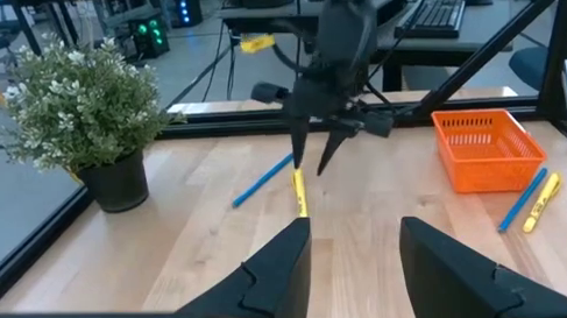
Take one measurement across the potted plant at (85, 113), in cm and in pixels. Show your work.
Physical size ≈ 14.5 cm
Edges: (56, 167), (118, 53)
Size in pixels = √((118 - 56)² + (167 - 53)²) = 130 px
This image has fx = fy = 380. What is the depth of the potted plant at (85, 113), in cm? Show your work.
Distance = focal length · physical size / size in pixels = 380 · 14.5 / 130 = 42.4 cm
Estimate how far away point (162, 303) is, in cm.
37.2
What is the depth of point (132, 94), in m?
0.439
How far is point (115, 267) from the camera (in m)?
0.421
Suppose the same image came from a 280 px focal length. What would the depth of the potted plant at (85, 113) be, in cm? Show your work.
Distance = focal length · physical size / size in pixels = 280 · 14.5 / 130 = 31.2 cm
